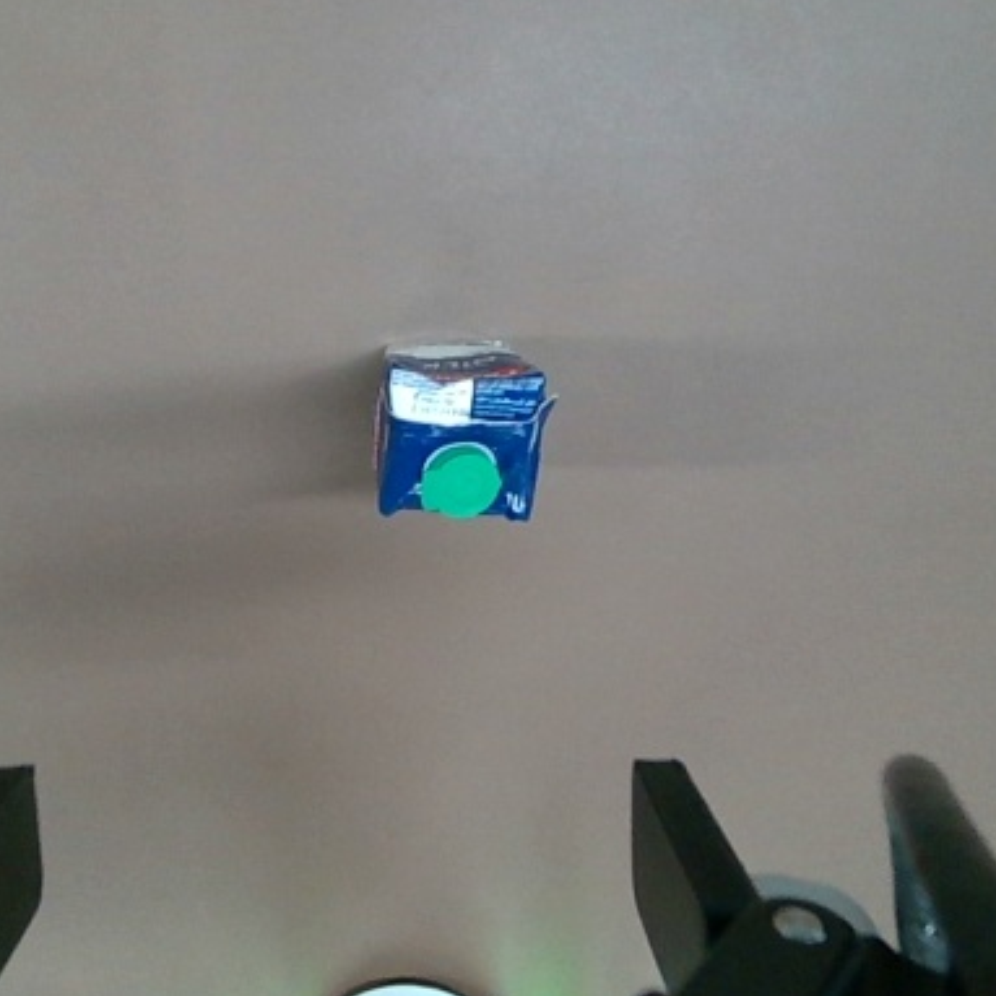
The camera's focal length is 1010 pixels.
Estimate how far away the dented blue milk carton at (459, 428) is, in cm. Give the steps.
Actual size ≈ 6.8 cm
Opposite edges: (377, 425), (538, 431)
Size in the image = √((538 - 377)² + (431 - 425)²) = 161 px
Distance = focal length × actual size / size in the image = 1010 × 6.8 / 161 = 42.7 cm
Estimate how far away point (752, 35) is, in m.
0.58
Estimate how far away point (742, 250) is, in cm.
60.1
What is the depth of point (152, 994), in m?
0.71
